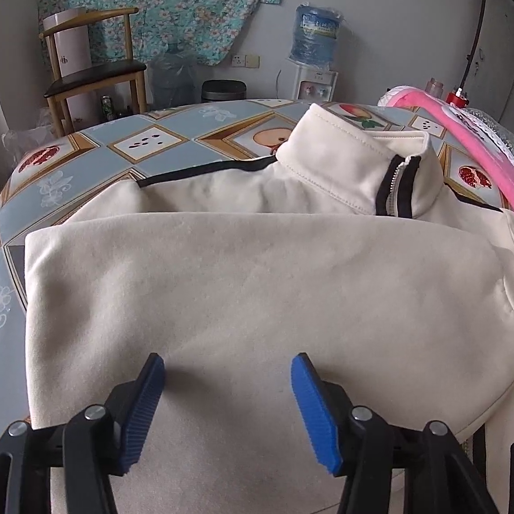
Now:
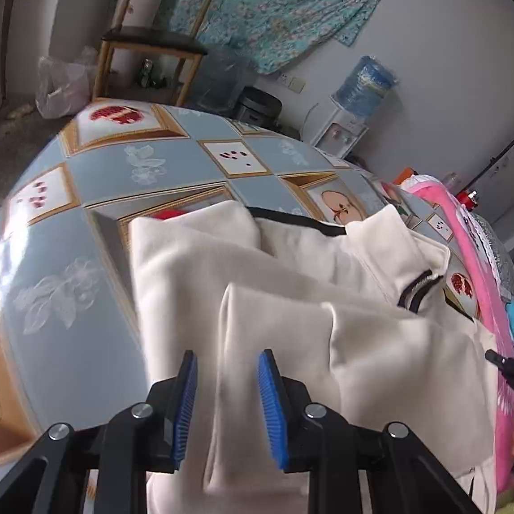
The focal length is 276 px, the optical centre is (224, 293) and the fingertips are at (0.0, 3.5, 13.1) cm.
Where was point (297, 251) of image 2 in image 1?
[208, 199]
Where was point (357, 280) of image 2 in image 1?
[304, 203]
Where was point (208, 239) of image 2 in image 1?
[75, 227]
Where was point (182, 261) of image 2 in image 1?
[53, 257]
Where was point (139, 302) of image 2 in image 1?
[27, 309]
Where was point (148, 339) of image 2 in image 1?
[27, 339]
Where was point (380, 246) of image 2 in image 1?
[318, 153]
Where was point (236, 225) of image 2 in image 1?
[118, 201]
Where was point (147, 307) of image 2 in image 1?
[28, 310]
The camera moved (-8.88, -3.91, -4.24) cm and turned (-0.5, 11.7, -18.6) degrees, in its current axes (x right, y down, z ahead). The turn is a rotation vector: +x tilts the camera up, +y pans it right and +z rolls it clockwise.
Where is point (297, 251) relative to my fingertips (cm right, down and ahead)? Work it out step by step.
Same point in image 1: (208, 199)
Lens distortion: small
Without the rotation = (208, 199) rotated by (0.5, -11.7, 18.6) degrees = (183, 185)
Disparity in x = 183 - 297 = -114 px
Pixels from centre = 183 - 224 = -41 px
Depth = (focal length × move right - pixels from centre × move ahead) / disparity = (276 × (-8.88) - (-41) × (-4.24)) / (-114) = (-2450.88 - 173.84) / (-114) = -2624.72 / (-114) = 23.0 cm
Right of the camera ≈ 6.3 cm
Down from the camera ≈ -3.6 cm
From the fingertips = (right, down, depth) - fingertips = (6.3, -3.6, 23.0) - (0.0, 3.5, 13.1) = (6.3, -7.1, 9.9) cm
Would the fingertips close on that exact spot? no
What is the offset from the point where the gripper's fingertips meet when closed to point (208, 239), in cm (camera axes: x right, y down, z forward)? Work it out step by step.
Same point in image 1: (75, 227)
Lens distortion: too large to triangulate
Estimated depth ≈ 17.0 cm
Right of the camera = (x - centre x) × depth / focal length = (208 - 224) × 17.0 / 276 = -1.0 cm
Down from the camera = (y - centre y) × depth / focal length = (239 - 293) × 17.0 / 276 = -3.3 cm
From the fingertips = (right, down, depth) - fingertips = (-1.0, -3.3, 17.0) - (0.0, 3.5, 13.1) = (-1.0, -6.8, 3.9) cm
Would the fingertips close on that exact spot? no
